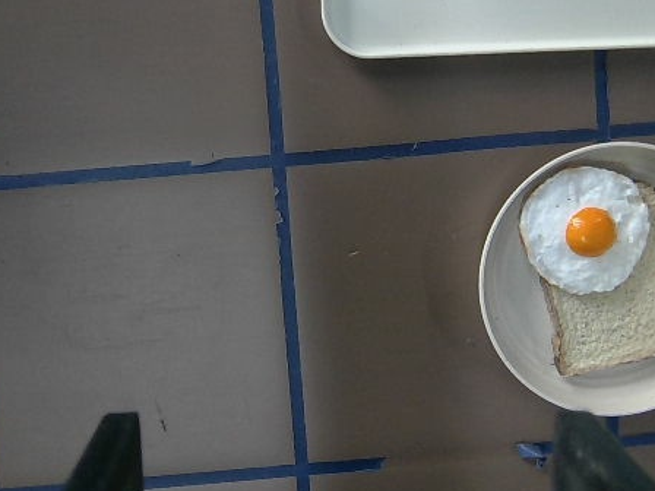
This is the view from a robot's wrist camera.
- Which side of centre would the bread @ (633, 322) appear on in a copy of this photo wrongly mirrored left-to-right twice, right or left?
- right
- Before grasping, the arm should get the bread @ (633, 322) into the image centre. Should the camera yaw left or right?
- right
